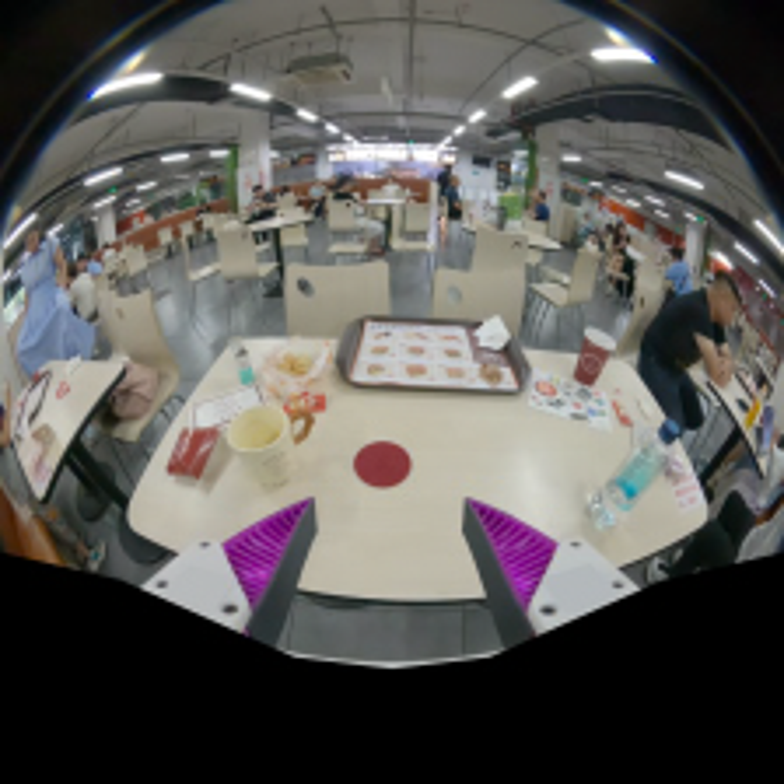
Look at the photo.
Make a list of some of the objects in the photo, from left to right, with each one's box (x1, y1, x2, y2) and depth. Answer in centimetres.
1. beige chair: [158, 228, 175, 259], 438.5 cm
2. beige chair: [217, 228, 276, 284], 198.0 cm
3. clear plastic bottle: [234, 346, 256, 385], 58.5 cm
4. beige chair: [280, 224, 308, 259], 306.6 cm
5. beige chair: [284, 262, 392, 340], 94.0 cm
6. beige chair: [329, 196, 368, 262], 318.2 cm
7. brown serving tray: [336, 315, 532, 396], 69.8 cm
8. red round coaster: [354, 441, 413, 486], 47.7 cm
9. beige chair: [434, 266, 525, 340], 91.1 cm
10. beige chair: [472, 224, 528, 273], 166.1 cm
11. crumpled white napkin: [476, 315, 511, 350], 75.0 cm
12. beige chair: [532, 248, 602, 340], 178.0 cm
13. red paper cup: [574, 329, 616, 385], 58.1 cm
14. clear plastic bottle: [588, 420, 682, 528], 30.5 cm
15. beige chair: [616, 280, 665, 368], 114.9 cm

